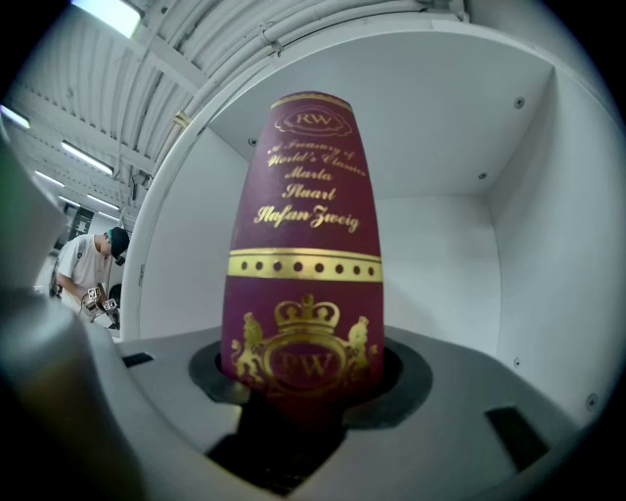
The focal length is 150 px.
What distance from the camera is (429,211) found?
209mm

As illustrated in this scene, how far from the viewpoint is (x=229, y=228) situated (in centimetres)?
17.0

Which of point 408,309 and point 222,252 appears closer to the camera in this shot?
point 222,252

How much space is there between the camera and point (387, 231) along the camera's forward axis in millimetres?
235

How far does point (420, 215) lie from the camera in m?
0.21

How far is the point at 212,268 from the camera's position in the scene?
0.15 m

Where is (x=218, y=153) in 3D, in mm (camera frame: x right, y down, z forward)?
(-120, -120, 149)

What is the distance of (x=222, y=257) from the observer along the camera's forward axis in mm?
160

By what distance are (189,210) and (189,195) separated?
0.02 meters

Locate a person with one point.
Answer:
(87, 274)

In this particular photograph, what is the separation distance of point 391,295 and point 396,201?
0.534 feet

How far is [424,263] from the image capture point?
0.20 m

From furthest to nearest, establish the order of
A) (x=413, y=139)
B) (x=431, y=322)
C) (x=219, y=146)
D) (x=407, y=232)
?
(x=407, y=232), (x=431, y=322), (x=219, y=146), (x=413, y=139)

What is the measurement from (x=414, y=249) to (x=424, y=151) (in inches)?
5.64

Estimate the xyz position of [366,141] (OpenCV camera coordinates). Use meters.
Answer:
(0.062, -0.126, 0.146)

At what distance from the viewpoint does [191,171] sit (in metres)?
0.12

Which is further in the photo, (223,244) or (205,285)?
(223,244)

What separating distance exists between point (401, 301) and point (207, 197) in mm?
297
